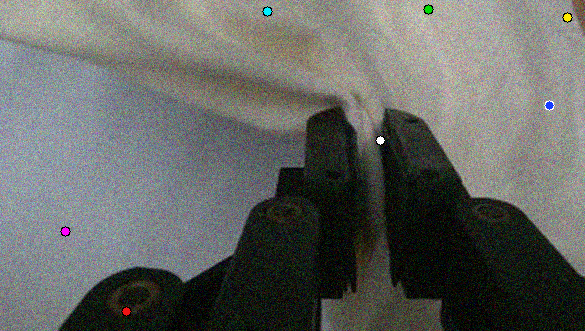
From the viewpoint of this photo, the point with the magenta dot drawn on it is 6.3 inches away.
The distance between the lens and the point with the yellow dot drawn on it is 5.0 inches.
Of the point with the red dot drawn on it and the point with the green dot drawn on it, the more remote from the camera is the point with the green dot drawn on it.
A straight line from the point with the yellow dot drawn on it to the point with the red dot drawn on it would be 5.6 inches long.
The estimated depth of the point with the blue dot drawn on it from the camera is 5.0 inches.
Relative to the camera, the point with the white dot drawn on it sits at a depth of 4.3 inches.
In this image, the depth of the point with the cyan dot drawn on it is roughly 4.9 inches.
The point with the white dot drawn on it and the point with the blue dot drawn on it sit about 2.4 inches from each other.
